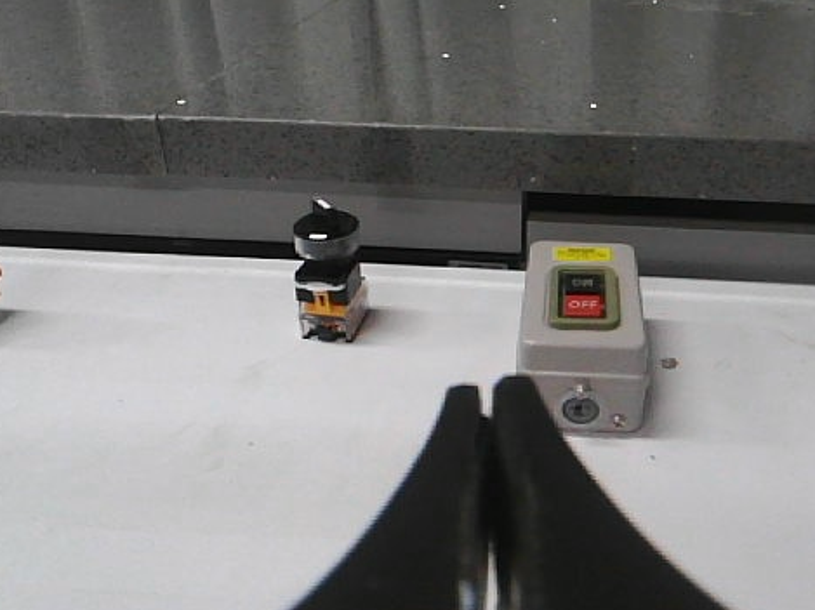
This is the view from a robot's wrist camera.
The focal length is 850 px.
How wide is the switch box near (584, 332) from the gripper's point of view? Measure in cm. Best guess: 5.8 centimeters.
